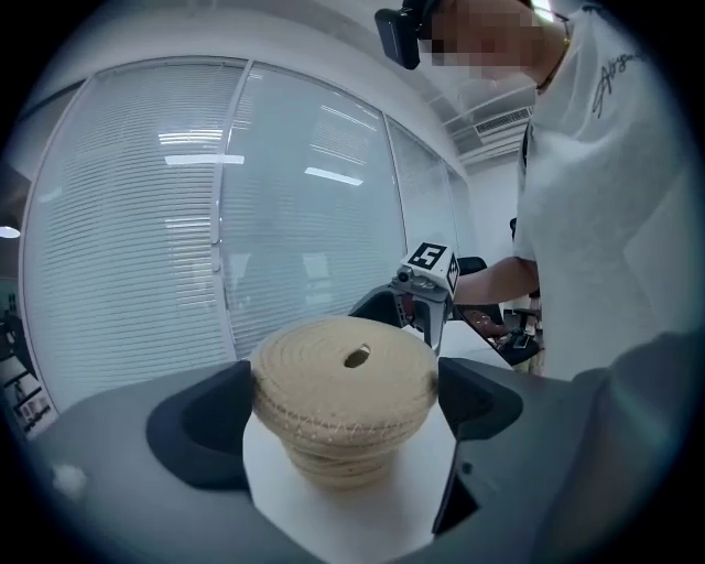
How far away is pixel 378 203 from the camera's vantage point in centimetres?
98.8

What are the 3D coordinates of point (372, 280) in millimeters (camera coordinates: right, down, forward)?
(110, -5, 947)

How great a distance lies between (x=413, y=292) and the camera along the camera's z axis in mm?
266

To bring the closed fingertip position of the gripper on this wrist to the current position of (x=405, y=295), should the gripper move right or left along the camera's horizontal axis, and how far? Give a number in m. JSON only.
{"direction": "right", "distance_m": 0.083}

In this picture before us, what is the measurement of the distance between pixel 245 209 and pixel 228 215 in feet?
0.22

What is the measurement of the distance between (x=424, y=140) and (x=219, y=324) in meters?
2.42

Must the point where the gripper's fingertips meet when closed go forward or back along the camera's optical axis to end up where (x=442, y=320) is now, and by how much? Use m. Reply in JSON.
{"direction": "forward", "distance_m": 0.095}

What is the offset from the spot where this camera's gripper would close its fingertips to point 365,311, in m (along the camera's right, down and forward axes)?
(0.012, 0.000, 0.180)

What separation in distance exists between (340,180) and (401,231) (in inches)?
21.25

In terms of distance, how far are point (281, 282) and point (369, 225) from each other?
58.9 cm

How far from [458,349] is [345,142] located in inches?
46.05

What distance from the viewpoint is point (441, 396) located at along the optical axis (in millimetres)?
96

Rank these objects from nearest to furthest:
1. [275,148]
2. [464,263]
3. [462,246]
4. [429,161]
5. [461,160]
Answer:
1. [275,148]
2. [464,263]
3. [429,161]
4. [462,246]
5. [461,160]

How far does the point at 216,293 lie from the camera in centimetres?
49.5

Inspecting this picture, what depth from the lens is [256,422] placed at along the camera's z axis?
19.3cm

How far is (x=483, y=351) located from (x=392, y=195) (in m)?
1.08

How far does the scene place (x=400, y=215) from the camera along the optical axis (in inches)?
43.99

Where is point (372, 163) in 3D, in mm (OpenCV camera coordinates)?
(129, -789, 973)

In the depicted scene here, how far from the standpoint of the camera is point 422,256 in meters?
0.27

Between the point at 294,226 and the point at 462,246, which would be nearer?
the point at 294,226

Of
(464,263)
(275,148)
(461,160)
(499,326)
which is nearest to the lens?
(275,148)

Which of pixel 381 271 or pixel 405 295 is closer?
pixel 405 295

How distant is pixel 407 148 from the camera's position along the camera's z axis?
124.6 cm

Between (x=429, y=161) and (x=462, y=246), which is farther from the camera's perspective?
(x=462, y=246)

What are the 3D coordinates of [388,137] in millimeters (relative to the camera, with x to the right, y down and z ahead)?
(281, -1172, 1084)

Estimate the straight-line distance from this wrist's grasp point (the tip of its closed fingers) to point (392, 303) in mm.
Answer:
204

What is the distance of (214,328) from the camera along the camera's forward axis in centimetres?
48.8
